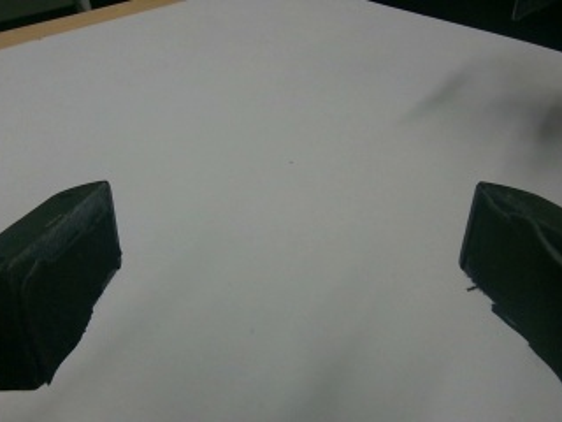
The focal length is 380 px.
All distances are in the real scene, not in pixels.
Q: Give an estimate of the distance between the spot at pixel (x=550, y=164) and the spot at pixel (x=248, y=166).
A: 23.2 centimeters
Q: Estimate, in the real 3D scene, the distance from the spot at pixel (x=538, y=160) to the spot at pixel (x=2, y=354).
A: ~35.1 centimeters
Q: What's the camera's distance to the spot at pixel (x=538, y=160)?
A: Maybe 30.3 centimeters.
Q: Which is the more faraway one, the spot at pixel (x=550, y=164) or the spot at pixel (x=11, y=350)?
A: The spot at pixel (x=550, y=164) is the farther one.
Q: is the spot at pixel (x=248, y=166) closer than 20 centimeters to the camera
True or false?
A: False
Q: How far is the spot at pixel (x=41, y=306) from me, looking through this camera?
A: I'd estimate 6.4 centimeters.
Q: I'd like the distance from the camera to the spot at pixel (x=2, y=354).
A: The camera is 6.1 centimeters from the spot at pixel (x=2, y=354).
